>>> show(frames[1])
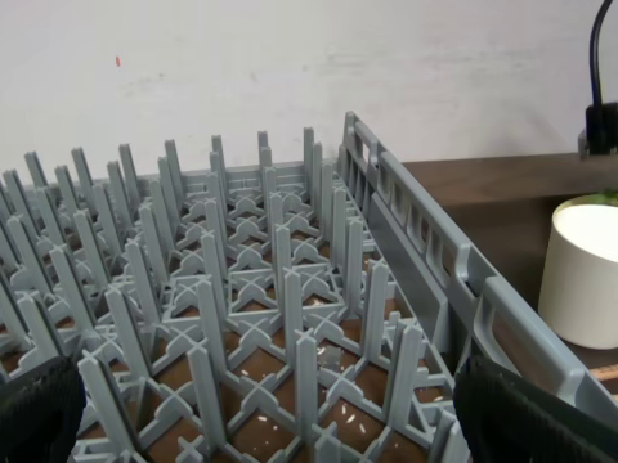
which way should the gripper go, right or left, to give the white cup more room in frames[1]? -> Left.
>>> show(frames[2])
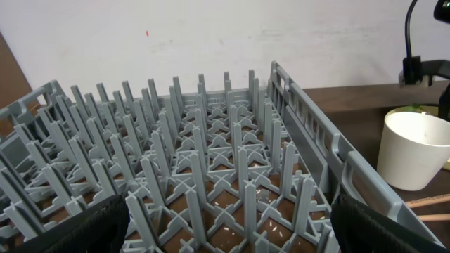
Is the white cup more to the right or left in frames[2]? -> Right.
